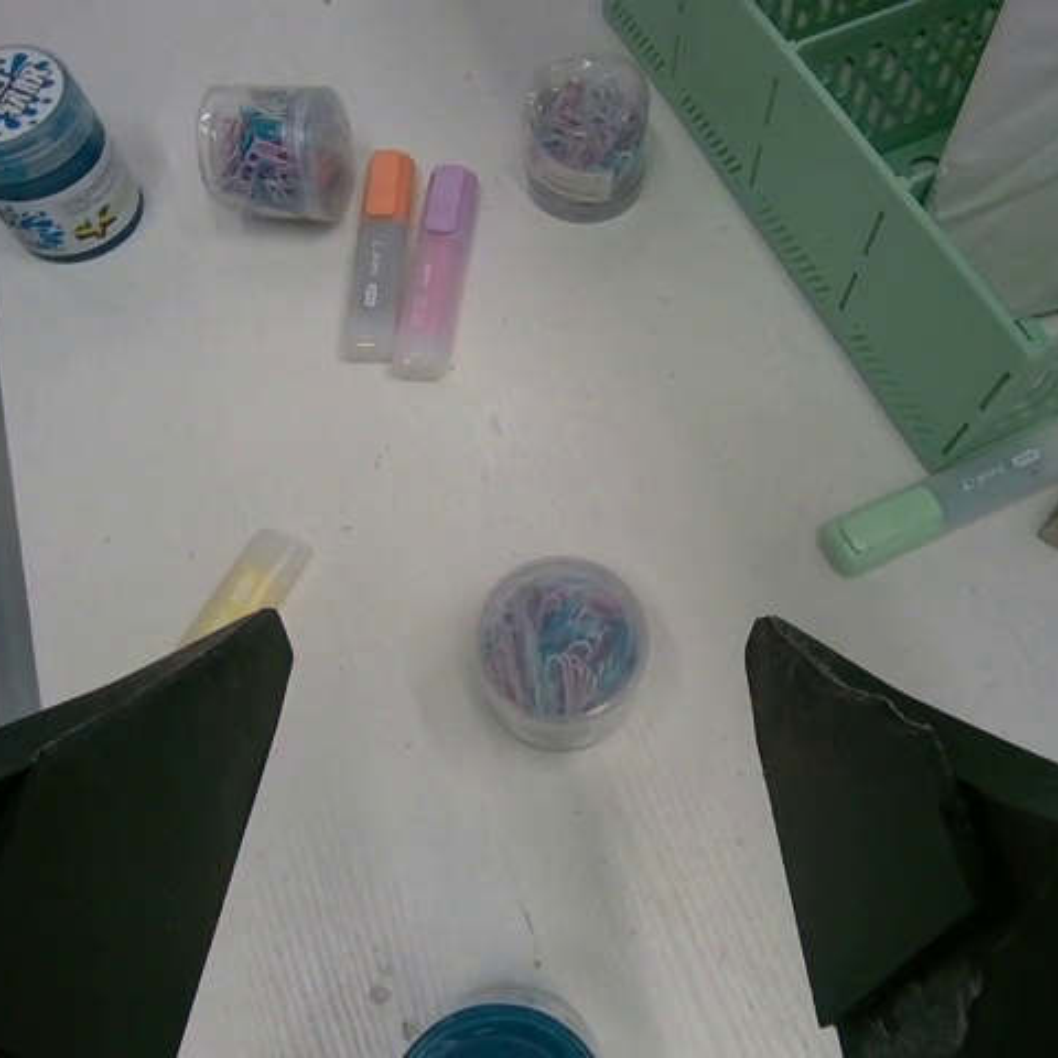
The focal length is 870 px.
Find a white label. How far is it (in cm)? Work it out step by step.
Location: (73, 221)
Edges: (16, 234), (132, 181)
Size in the image = sqrt((132 - 16)**2 + (234 - 181)**2) = 128 px
Actual size ~ 5.9 cm
Depth = focal length * actual size / size in the image = 870 * 5.9 / 128 = 40.1 cm
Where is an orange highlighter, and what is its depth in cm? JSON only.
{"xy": [382, 241], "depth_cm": 40.7}
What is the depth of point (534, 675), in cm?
28.9
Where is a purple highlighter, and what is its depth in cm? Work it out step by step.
Location: (450, 203)
Edges: (412, 268), (464, 278)
Size in the image = sqrt((464 - 412)**2 + (278 - 268)**2) = 53 px
Actual size ~ 2.4 cm
Depth = focal length * actual size / size in the image = 870 * 2.4 / 53 = 39.4 cm
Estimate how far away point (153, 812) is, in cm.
10.2
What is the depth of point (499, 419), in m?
0.38
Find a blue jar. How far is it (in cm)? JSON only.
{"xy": [14, 120], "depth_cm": 36.6}
